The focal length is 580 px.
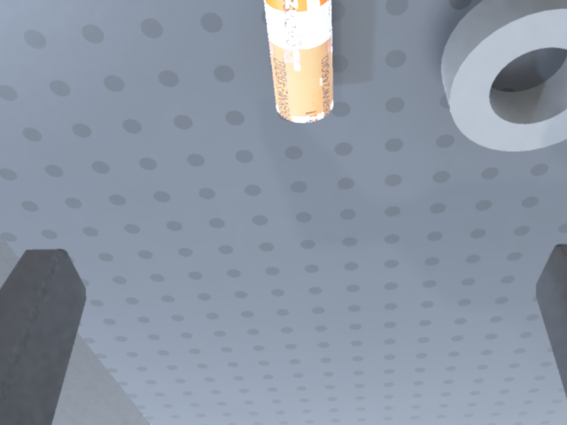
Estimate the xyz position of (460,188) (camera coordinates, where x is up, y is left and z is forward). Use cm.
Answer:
(1.1, -8.0, 26.0)

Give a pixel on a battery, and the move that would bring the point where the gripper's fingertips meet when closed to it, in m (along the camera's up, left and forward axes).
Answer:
(301, 57), offset (0.061, -0.001, 0.074)

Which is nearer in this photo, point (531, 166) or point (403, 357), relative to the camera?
point (531, 166)

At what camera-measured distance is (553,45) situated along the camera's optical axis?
182 millimetres

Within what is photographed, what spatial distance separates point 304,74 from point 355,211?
0.098 meters

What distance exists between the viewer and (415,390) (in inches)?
16.66

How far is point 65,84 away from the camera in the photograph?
0.222 metres

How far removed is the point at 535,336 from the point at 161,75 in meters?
0.281

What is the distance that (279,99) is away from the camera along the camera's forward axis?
205 millimetres

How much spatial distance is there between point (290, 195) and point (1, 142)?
0.125 meters

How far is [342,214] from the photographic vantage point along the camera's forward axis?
0.276 m

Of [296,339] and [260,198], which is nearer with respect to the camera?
[260,198]

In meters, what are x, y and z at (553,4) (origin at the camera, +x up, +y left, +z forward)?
(0.064, -0.083, 0.175)

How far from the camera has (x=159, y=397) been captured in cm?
43.8

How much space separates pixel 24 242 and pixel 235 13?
17.3 cm

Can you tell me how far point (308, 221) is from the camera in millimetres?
280

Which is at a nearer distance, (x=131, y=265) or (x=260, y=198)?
(x=260, y=198)

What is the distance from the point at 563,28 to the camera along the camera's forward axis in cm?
17.8
